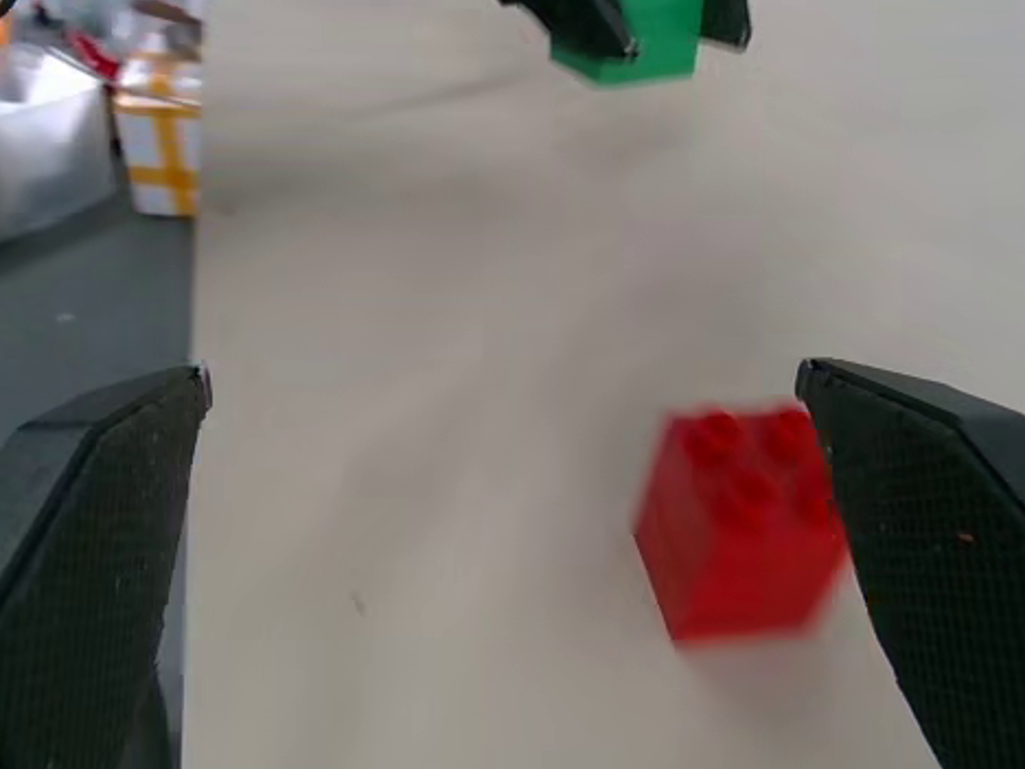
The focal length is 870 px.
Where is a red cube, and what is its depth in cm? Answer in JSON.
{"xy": [741, 544], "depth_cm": 15.9}
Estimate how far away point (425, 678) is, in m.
0.172
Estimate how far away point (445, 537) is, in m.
0.199
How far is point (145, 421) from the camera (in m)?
0.083
